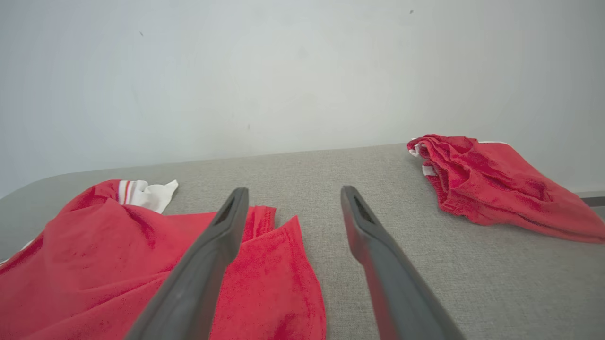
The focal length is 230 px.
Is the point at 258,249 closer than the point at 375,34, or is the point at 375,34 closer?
the point at 258,249

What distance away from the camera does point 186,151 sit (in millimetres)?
650

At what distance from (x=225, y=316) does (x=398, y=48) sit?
0.560m

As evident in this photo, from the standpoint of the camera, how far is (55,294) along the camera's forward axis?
0.185 m

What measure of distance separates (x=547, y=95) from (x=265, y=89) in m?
0.649

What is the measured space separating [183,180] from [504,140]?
742 mm

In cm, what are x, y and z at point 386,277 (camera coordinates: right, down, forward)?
(2.5, 2.6, 6.7)

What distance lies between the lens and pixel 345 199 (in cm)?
10.4

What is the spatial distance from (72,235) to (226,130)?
16.74 inches

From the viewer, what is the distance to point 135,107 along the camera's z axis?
23.30 inches

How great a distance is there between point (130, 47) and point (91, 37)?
95 mm

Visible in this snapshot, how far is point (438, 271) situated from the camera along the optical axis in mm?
199

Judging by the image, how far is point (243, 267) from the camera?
7.50 inches

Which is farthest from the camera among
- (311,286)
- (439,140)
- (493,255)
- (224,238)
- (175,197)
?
(175,197)

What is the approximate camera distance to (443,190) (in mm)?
271

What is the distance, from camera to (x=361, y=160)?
0.377 m

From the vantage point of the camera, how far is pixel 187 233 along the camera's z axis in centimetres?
23.3

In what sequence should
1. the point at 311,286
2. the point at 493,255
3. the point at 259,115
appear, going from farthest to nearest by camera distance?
the point at 259,115 > the point at 493,255 > the point at 311,286

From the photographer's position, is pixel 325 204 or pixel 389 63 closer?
pixel 325 204

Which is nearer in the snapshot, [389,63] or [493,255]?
[493,255]

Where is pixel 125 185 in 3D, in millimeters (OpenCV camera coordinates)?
(-253, -3, 327)

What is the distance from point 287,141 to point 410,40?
35.3cm

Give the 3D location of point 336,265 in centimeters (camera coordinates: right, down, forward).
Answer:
(3.2, 7.3, 21.4)
